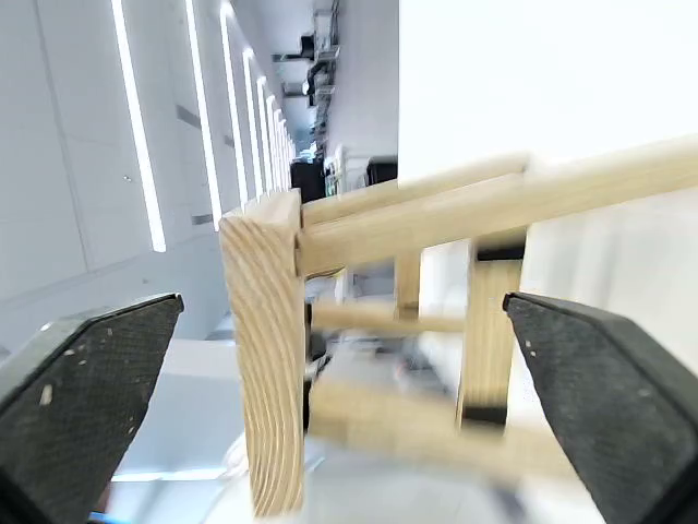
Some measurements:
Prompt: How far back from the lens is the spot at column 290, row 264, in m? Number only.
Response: 0.12

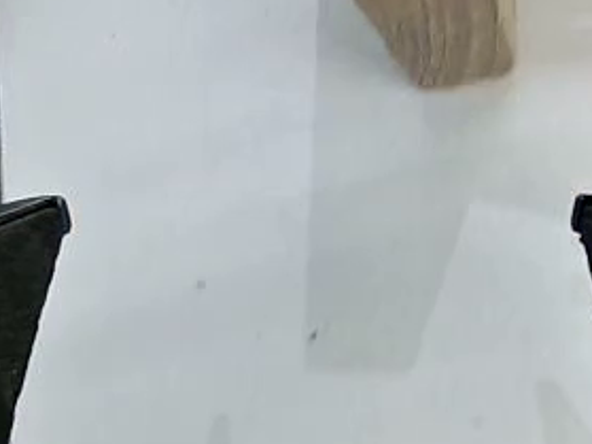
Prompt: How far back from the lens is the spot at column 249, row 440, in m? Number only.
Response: 0.16

